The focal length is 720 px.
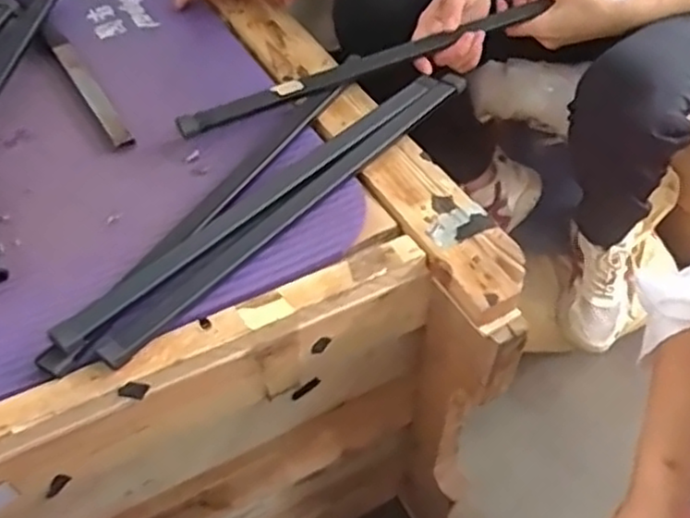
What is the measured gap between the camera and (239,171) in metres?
0.667

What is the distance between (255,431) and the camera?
72.5 centimetres

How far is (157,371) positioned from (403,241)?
0.231 meters

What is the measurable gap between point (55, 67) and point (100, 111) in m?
0.115

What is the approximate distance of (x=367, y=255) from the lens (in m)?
0.620

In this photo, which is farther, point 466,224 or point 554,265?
point 554,265

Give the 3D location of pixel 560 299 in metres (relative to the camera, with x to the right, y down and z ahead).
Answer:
(0.330, 0.062, 1.082)

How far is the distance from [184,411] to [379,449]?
38.7 centimetres

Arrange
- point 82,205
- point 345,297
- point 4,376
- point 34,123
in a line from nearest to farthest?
point 4,376
point 345,297
point 82,205
point 34,123

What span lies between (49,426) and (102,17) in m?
0.560

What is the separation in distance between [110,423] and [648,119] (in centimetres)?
55.5

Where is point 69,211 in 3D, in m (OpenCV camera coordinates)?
(-0.253, -0.044, 0.678)

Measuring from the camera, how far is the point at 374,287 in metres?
0.608

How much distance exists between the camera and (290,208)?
0.636 metres

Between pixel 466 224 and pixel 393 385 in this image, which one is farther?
pixel 393 385

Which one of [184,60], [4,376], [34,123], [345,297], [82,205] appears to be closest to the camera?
[4,376]

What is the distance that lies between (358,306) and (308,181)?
12.8 centimetres

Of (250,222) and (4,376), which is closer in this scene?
(4,376)

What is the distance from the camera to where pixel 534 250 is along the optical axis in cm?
118.8

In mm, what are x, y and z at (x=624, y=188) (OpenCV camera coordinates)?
(323, -82, 810)

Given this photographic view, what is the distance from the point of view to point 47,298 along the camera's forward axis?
585 mm

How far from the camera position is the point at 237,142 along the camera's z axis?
0.710 metres

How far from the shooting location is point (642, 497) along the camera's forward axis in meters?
0.425
